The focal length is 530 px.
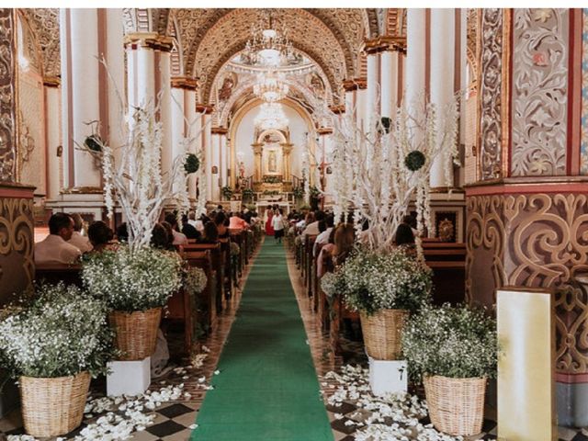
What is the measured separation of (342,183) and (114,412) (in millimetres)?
2497

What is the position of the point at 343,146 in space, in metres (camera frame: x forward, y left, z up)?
(4.41, -0.41, 0.62)

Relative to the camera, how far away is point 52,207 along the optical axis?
7.57 metres

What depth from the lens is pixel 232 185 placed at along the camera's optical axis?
3173 centimetres

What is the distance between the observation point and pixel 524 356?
3098mm

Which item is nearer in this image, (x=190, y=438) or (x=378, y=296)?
(x=190, y=438)

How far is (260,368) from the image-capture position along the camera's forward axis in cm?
467

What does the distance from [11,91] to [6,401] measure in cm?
227

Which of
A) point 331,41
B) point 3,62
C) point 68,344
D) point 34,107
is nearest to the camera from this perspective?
point 68,344

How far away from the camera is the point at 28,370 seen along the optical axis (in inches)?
127

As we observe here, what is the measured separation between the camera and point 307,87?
2761cm

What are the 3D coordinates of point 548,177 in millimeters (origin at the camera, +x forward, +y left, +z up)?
(3457, -1679, 281)

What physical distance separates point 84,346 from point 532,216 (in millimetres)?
3025

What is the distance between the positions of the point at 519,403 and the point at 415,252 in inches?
75.3

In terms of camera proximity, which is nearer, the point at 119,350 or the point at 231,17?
the point at 119,350

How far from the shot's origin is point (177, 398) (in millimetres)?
3953

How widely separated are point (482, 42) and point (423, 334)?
2.25m

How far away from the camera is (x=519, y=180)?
138 inches

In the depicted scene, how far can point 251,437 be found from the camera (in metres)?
3.30

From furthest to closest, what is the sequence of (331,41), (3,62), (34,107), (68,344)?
(331,41), (34,107), (3,62), (68,344)

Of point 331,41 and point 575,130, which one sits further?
point 331,41

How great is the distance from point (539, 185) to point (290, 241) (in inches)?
531

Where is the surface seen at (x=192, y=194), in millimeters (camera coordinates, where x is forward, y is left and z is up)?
(16703, 3229, 833)
